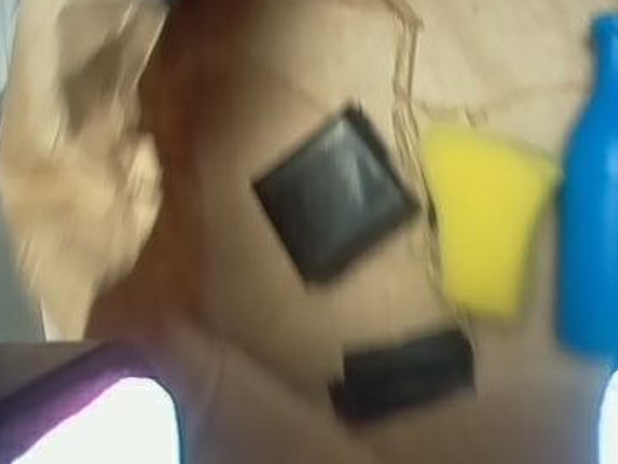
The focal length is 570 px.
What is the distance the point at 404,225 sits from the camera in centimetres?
20.1

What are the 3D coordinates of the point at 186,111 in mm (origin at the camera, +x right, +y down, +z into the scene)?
(-49, -47, 226)

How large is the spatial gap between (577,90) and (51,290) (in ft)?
0.583

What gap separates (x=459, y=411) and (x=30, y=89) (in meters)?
0.174

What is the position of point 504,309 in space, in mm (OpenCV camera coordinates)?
(63, 25, 183)

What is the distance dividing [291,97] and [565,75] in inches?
4.09

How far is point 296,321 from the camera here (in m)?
0.226

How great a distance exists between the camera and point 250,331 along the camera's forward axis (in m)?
0.232

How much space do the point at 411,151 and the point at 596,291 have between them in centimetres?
8.1

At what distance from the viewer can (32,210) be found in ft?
0.473

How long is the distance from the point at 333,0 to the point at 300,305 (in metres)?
0.119

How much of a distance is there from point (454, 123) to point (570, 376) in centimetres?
10.0

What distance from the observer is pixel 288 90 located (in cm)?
22.4

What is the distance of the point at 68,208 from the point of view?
0.462 ft

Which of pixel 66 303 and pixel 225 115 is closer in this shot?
pixel 66 303

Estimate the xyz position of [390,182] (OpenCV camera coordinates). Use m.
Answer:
(0.027, -0.016, 0.193)

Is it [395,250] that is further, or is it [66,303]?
[395,250]

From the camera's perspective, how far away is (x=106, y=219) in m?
0.140

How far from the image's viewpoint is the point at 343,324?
221 millimetres

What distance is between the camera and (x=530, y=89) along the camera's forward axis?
0.654ft

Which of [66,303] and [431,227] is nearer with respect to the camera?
[66,303]
